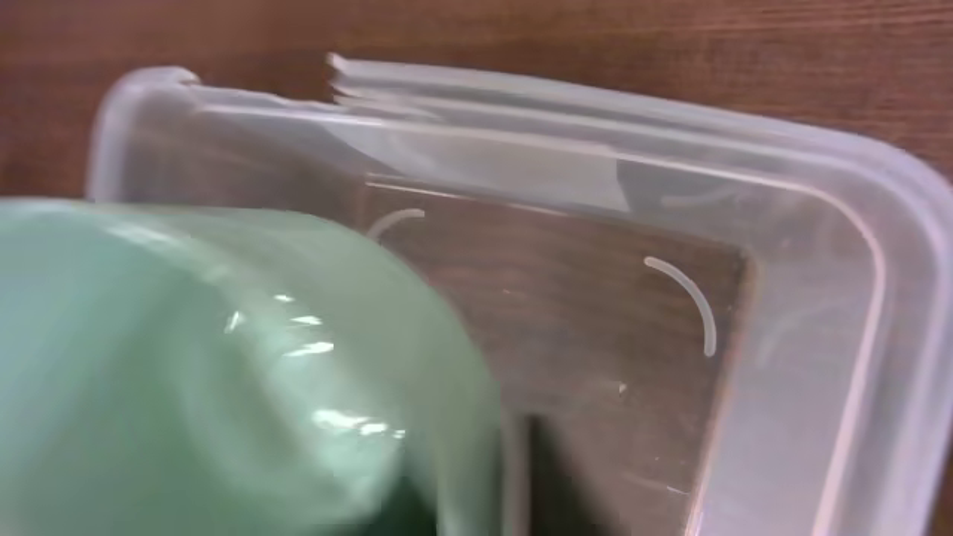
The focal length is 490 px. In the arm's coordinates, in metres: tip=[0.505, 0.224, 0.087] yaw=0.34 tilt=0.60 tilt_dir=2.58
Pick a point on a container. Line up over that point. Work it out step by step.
Container: pixel (812, 213)
Where the gripper would land: (569, 367)
Gap right in the picture ≈ 0.077 m
Gap up in the picture ≈ 0.055 m
Picture right, in the arm's axes = (cos(yaw), sin(yaw)) = (cos(0.34), sin(0.34)) = (0.943, 0.333)
Picture up, in the arm's axes = (-sin(yaw), cos(yaw)) = (-0.333, 0.943)
Move = gap right · picture right + gap up · picture up = 0.077 · (0.943, 0.333) + 0.055 · (-0.333, 0.943) = (0.054, 0.078) m
Goal = tip + move = (0.505, 0.224) + (0.054, 0.078) = (0.559, 0.302) m
Distance to move = √(0.054² + 0.078²) = 0.095 m
Lined up to begin with (within 0.02 m)? 0.095 ≥ 0.02, so no
